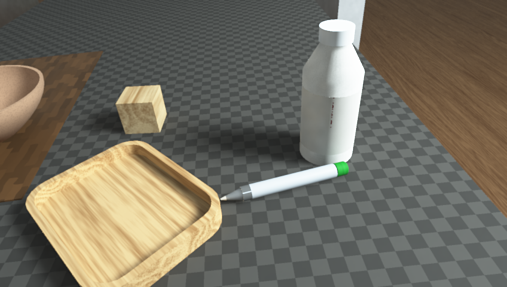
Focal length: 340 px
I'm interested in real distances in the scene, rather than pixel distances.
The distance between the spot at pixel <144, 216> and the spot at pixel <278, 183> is 4.9 in.
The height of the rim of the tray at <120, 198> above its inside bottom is 0.5 in.
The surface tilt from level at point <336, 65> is 61 deg.
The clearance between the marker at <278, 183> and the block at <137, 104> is 5.9 in.
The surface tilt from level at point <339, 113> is 90 deg.
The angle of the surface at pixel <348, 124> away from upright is 0 deg.
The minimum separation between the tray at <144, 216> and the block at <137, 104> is 1.7 in.
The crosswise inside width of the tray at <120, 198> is 4.3 in.
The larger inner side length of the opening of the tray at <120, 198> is 5.6 in.
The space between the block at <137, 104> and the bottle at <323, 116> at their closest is 6.8 in.
